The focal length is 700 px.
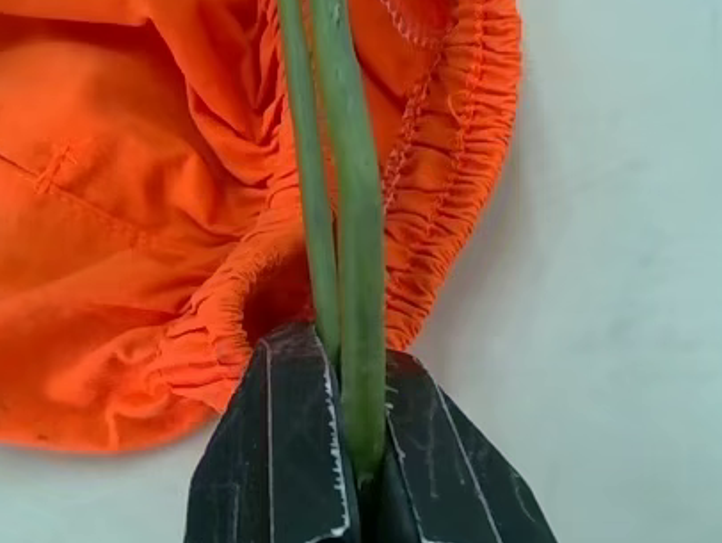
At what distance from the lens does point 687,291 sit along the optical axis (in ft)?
0.476

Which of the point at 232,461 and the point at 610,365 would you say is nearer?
the point at 232,461

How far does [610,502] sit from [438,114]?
73 millimetres

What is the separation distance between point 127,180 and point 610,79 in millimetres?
107

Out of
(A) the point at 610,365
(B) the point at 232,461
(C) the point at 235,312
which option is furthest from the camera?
(A) the point at 610,365

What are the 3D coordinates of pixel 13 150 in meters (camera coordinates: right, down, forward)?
(-0.065, -0.023, 0.126)

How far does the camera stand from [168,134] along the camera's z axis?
0.437ft

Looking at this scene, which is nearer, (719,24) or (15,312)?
(15,312)

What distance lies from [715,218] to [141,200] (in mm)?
114

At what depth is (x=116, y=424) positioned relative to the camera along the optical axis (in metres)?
0.114

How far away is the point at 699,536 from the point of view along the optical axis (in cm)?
12.4

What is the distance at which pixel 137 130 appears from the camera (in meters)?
0.132

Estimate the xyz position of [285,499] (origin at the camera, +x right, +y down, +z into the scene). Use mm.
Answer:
(-7, 20, 59)

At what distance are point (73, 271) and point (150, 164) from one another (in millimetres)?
24

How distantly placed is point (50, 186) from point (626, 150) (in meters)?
0.117

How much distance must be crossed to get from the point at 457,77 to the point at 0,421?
9.5 cm

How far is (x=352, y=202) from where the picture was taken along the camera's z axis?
73 mm

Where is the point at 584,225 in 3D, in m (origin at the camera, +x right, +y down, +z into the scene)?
(0.045, -0.009, 0.149)

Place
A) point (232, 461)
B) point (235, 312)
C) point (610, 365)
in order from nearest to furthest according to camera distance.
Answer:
point (232, 461) < point (235, 312) < point (610, 365)

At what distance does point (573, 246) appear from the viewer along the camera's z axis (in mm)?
147

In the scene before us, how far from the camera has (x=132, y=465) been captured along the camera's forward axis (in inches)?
4.76

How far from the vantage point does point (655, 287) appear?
0.145 meters

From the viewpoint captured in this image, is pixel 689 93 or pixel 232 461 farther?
pixel 689 93
